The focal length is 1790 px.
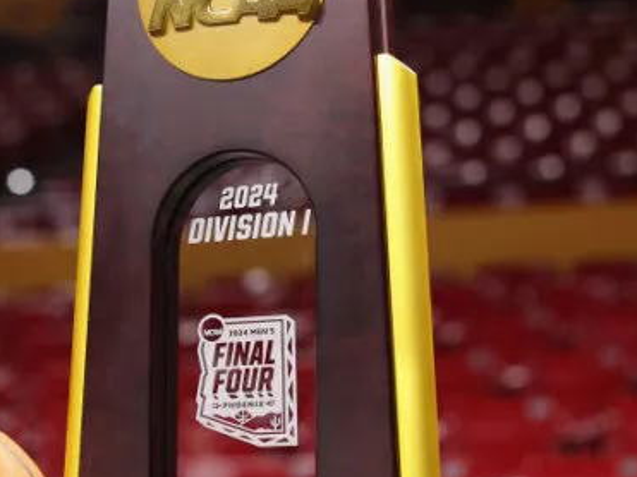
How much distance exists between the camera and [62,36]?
12.8 metres

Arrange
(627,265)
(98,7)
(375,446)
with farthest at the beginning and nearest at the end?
1. (98,7)
2. (627,265)
3. (375,446)

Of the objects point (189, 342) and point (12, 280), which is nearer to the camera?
point (189, 342)

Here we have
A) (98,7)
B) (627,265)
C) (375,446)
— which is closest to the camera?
(375,446)

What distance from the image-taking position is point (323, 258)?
1.27 meters

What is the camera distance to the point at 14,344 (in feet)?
22.1

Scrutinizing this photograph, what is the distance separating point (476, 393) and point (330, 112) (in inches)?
171

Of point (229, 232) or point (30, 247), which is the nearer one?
point (229, 232)

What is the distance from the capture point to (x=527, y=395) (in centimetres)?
566

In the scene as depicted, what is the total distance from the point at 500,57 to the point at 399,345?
908 cm

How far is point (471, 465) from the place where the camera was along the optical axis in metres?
4.89

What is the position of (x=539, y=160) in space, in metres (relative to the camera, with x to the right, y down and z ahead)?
(1.01, -0.36, 8.34)

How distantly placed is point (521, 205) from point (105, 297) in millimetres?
6454

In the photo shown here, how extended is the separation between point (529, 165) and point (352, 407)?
707 centimetres

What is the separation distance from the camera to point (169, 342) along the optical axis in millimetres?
1343

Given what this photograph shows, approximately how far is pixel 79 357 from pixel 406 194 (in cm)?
28

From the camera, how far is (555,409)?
5396mm

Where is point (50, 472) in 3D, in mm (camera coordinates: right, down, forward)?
(-725, 635, 4803)

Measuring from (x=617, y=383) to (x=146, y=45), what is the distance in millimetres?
4347

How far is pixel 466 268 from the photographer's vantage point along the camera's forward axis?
759cm

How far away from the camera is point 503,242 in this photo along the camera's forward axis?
763 cm

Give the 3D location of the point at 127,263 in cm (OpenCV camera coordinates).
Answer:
(-14, 2, 134)

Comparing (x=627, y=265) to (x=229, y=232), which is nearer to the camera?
(x=229, y=232)
